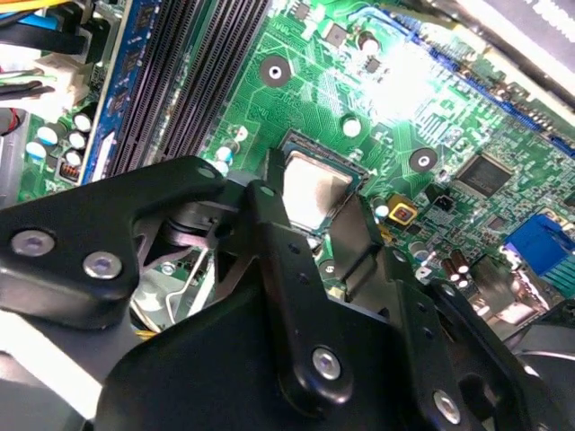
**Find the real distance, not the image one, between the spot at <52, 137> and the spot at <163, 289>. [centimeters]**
10.7 cm

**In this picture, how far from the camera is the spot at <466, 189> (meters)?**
0.165 m

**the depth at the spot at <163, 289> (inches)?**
8.5 in

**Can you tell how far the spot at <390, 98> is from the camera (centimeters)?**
14.2 cm

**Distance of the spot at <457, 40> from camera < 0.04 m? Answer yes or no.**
no

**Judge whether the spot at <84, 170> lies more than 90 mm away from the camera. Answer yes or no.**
yes

